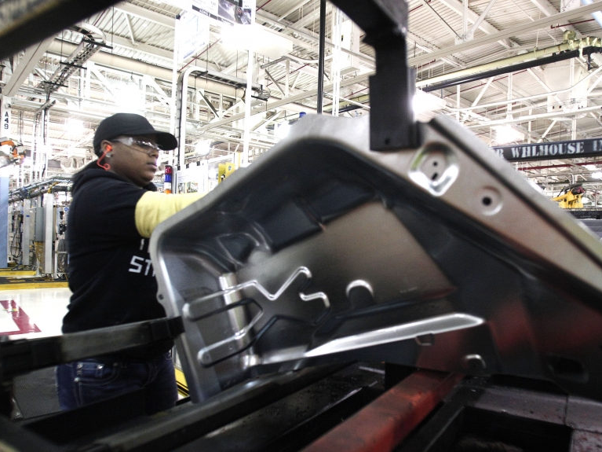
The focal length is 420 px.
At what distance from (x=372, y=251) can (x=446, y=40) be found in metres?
7.87

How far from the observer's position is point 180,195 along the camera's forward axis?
55.9 inches

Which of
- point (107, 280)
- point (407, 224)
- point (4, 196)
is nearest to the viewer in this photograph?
point (407, 224)

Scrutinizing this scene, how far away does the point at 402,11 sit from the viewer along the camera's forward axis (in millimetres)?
825

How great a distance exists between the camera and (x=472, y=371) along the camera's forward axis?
43.8 inches

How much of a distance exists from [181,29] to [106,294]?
11.6 ft

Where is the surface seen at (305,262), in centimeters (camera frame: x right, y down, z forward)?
(2, 12, 137)

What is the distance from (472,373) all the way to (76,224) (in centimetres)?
149

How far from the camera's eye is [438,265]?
1.09m

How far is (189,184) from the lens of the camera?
8.93 m

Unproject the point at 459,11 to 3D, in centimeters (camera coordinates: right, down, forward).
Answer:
(236, -319, 619)

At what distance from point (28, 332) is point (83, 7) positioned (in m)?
5.65

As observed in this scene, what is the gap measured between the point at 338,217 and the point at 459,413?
0.87 metres

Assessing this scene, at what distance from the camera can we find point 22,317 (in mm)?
6235

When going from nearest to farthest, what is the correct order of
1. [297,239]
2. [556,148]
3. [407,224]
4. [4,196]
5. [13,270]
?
[407,224], [297,239], [556,148], [4,196], [13,270]

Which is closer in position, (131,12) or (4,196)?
(131,12)

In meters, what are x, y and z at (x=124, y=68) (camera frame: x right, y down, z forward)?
(-3.19, -2.85, 7.85)

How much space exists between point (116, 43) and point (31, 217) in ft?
18.6

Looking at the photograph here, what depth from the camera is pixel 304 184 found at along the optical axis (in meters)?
1.16

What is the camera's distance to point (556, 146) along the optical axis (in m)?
2.74

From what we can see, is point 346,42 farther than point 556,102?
No

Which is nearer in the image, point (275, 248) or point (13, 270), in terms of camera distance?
point (275, 248)

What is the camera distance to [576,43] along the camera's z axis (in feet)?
19.2
